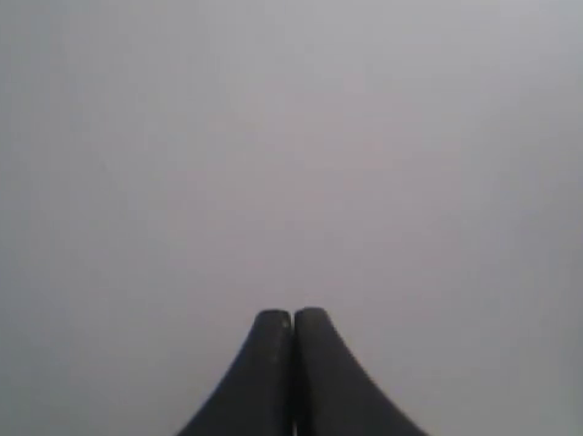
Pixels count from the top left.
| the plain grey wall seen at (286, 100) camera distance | 50.6 centimetres |
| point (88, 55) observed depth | 48.1 centimetres |
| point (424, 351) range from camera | 57.4 centimetres |
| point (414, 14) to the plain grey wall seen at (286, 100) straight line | 12.9 centimetres |
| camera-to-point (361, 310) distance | 55.9 centimetres |
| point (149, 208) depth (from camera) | 51.6 centimetres |
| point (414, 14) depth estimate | 50.0 centimetres |
